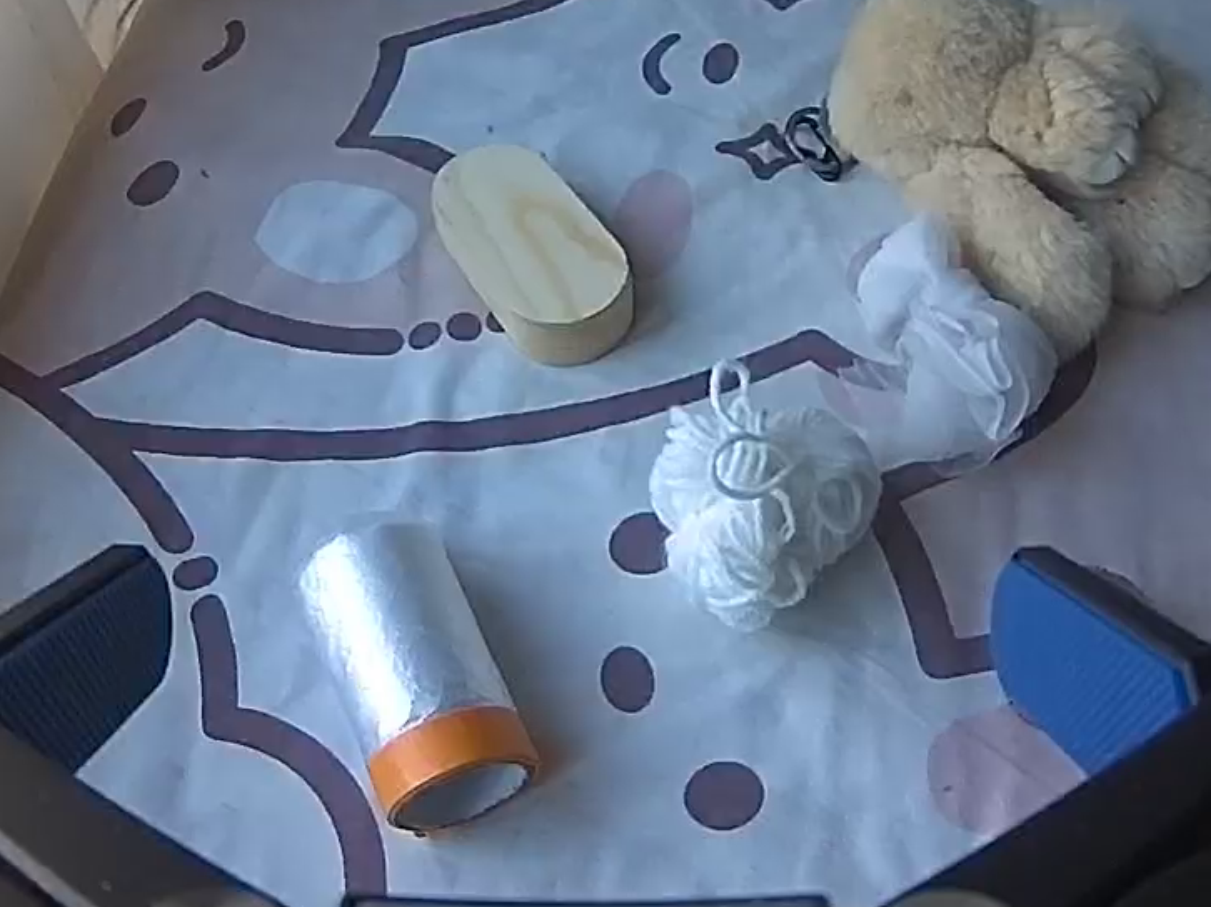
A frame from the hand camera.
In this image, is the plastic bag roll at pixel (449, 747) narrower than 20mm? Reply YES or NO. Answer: NO
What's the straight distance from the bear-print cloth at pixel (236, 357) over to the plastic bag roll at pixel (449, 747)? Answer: about 189mm
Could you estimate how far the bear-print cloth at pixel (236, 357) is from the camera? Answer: about 438mm
